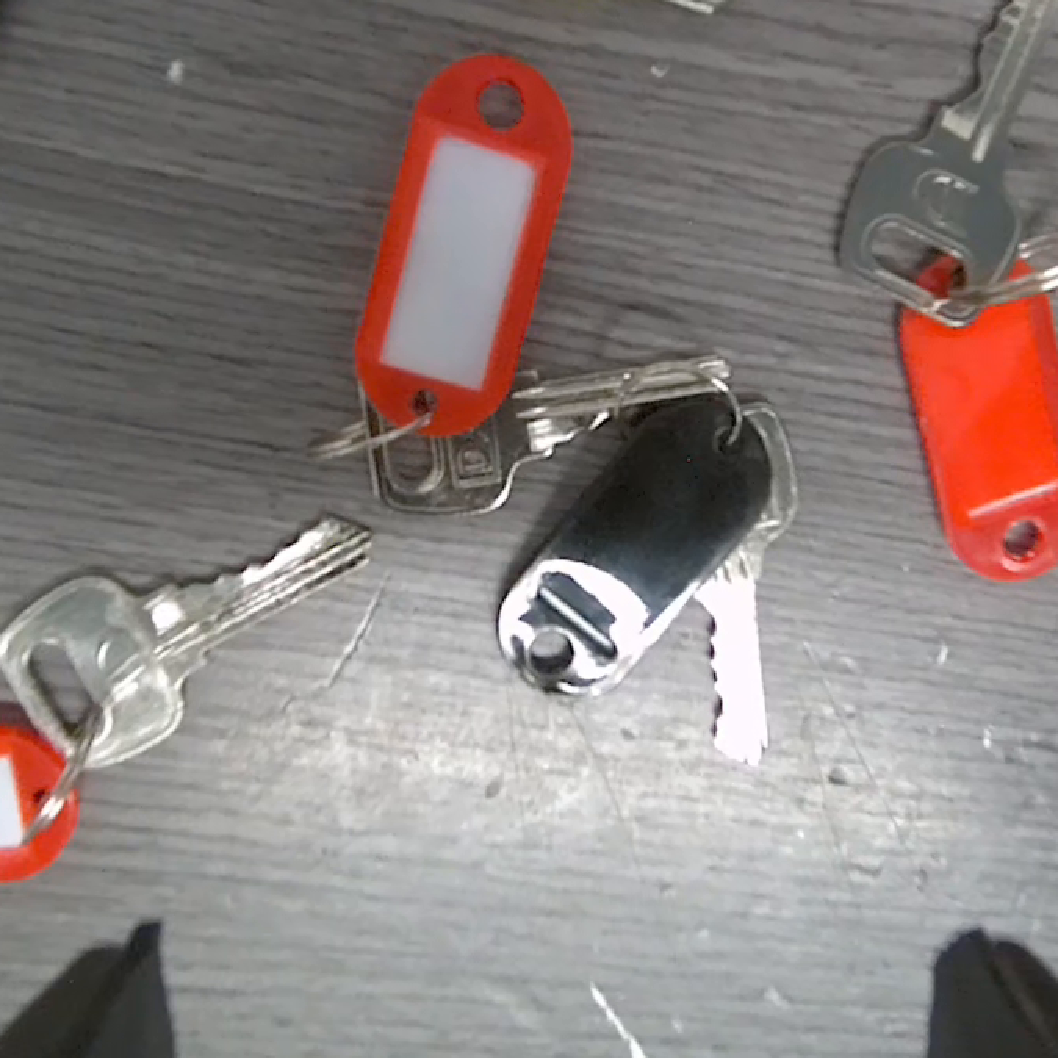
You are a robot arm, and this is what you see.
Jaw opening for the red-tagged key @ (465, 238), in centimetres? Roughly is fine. Approximately 2 cm
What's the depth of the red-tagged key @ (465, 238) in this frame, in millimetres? Approximately 140 mm
